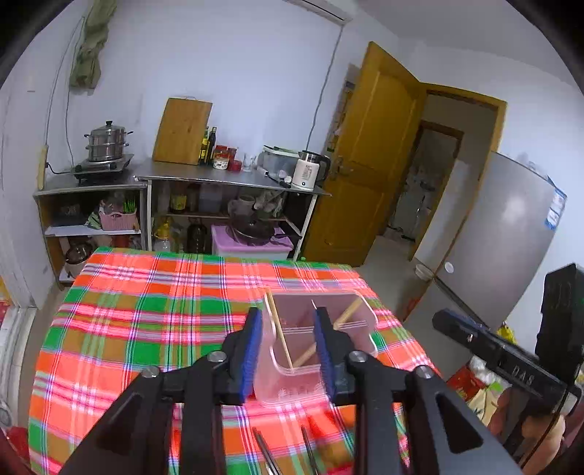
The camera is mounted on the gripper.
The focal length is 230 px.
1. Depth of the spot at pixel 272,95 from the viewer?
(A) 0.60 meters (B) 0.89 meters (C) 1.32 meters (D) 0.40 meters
(C)
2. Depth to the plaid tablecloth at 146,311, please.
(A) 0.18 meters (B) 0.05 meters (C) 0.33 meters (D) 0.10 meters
(C)
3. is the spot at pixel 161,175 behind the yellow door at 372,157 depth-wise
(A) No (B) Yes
(A)
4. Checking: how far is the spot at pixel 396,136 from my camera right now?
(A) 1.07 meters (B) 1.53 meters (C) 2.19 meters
(B)
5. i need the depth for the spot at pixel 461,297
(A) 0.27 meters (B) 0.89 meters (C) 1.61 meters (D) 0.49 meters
(B)
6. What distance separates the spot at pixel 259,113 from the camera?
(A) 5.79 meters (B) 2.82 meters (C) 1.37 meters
(C)
